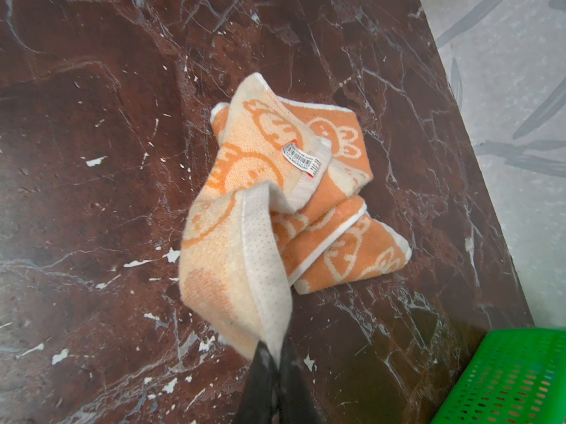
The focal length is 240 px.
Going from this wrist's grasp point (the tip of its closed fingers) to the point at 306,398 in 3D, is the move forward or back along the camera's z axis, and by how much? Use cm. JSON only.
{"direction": "back", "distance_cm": 2.8}

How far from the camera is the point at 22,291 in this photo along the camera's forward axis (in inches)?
5.30

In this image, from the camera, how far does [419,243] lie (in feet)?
1.00

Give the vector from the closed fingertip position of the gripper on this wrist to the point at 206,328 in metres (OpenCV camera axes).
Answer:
(-0.052, 0.031, 0.082)

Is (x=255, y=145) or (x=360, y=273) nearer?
(x=255, y=145)

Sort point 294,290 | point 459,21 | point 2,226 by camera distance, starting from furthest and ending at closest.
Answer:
point 459,21 → point 294,290 → point 2,226

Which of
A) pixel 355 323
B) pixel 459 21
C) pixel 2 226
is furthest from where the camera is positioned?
pixel 459 21

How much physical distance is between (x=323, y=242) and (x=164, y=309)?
5.07 inches

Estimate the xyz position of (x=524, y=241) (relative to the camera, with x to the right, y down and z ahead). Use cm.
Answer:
(39.6, 4.6, 41.2)

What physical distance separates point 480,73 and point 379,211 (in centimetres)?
34.7

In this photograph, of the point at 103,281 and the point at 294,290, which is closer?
the point at 103,281

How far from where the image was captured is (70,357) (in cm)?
13.8

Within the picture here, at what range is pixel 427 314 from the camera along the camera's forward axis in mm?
285

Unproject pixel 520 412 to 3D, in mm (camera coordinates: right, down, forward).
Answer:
(195, 154, 204)

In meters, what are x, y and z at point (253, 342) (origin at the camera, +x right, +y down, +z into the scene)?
(-0.012, 0.048, 0.094)

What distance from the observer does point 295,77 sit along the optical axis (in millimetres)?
272

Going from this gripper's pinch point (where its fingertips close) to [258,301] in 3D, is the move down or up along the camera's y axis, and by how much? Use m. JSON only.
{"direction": "up", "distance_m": 0.019}

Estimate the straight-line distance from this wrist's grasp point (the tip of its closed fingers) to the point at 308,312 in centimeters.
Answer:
13.1

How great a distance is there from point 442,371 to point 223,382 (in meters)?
0.25

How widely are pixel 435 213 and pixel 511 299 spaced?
0.602ft

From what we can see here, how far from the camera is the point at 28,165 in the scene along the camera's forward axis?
0.15 metres

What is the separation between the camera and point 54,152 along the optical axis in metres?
0.16

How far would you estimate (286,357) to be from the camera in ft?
0.27

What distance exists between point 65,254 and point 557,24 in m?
0.62

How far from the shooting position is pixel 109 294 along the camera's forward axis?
0.504ft

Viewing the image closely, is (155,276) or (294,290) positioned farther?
(294,290)

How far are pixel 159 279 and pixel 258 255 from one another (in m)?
0.11
